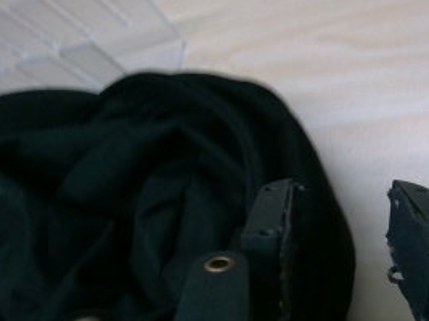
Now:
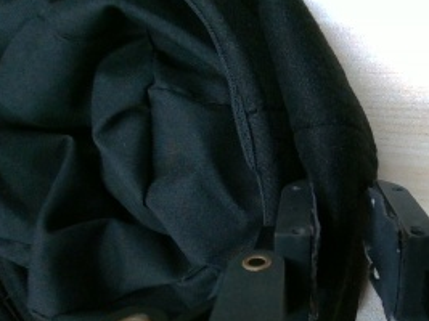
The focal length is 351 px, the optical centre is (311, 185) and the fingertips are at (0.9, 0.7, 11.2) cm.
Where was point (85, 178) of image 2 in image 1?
[113, 257]
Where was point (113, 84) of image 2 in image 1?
[160, 184]
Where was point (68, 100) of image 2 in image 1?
[118, 193]
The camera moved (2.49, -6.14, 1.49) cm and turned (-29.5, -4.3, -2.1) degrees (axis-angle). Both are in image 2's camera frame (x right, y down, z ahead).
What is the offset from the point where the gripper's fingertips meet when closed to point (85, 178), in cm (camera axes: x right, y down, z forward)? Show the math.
Match in image 1: (113, 257)
Lens distortion: small
With the camera's turn undone = (113, 257) rotated by (29.5, 4.3, 2.1) degrees = (142, 65)
Disparity in y = 65 - 178 = -113 px
Pixels from centre = 65 - 185 = -120 px
Depth = (focal length · move down - pixels from centre · move ahead) / disparity = (351 · (-6.14) - (-120) · 1.49) / (-113) = (-2155.14 - (-178.8)) / (-113) = -1976.34 / (-113) = 17.5 cm
Right of the camera = (x - centre x) · depth / focal length = (85 - 311) · 17.5 / 351 = -11.3 cm
Down from the camera = (y - centre y) · depth / focal length = (178 - 185) · 17.5 / 351 = -0.3 cm
Offset = (right, down, depth) - fingertips = (-11.3, -0.3, 17.5) - (0.9, 0.7, 11.2) = (-12.2, -1.0, 6.3) cm
Is that point where the fingertips would close? no
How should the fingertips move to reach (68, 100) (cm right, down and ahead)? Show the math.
Match in image 1: (118, 193)
Lens distortion: small
With the camera's turn undone = (118, 193) rotated by (29.5, 4.3, 2.1) degrees = (131, -7)
Disparity in y = -7 - 100 = -107 px
Pixels from centre = -7 - 185 = -192 px
Depth = (focal length · move down - pixels from centre · move ahead) / disparity = (351 · (-6.14) - (-192) · 1.49) / (-107) = (-2155.14 - (-286.08)) / (-107) = -1869.06 / (-107) = 17.5 cm
Right of the camera ≈ -12.3 cm
Down from the camera ≈ -4.3 cm
Offset = (right, down, depth) - fingertips = (-12.3, -4.3, 17.5) - (0.9, 0.7, 11.2) = (-13.2, -5.0, 6.3) cm
Is that point where the fingertips would close? no
